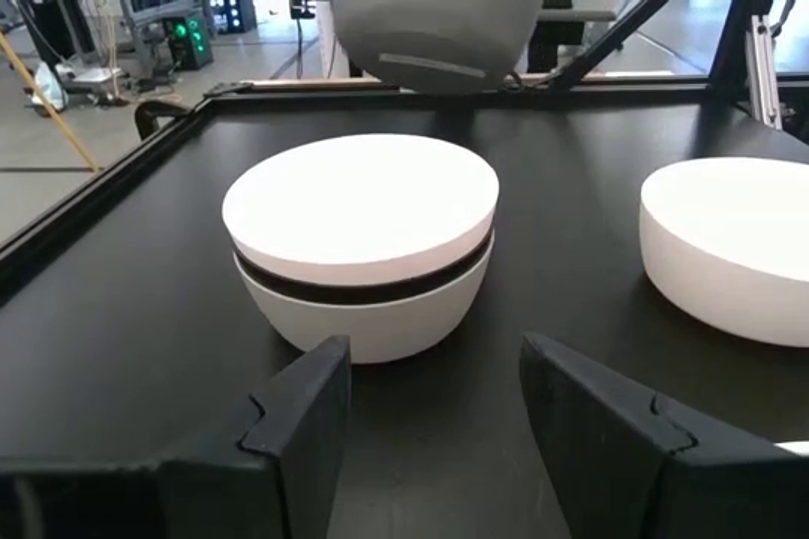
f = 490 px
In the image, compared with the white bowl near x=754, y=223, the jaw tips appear lower.
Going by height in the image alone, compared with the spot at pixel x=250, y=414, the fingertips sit higher.
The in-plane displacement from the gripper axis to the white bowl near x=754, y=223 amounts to 0.26 m to the right and 0.03 m down.
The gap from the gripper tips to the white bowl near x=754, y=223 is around 0.36 m.
